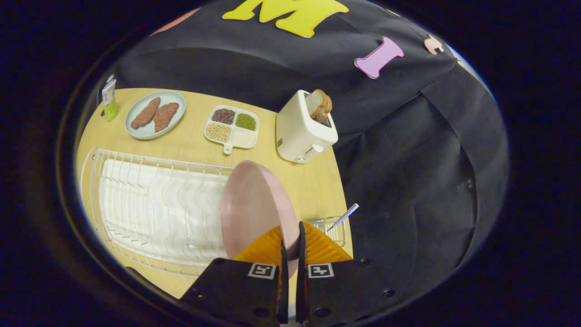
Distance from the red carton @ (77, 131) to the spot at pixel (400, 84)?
I can't answer that: there isn't a red carton in the photo.
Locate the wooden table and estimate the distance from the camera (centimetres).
(313, 181), 49.3 centimeters
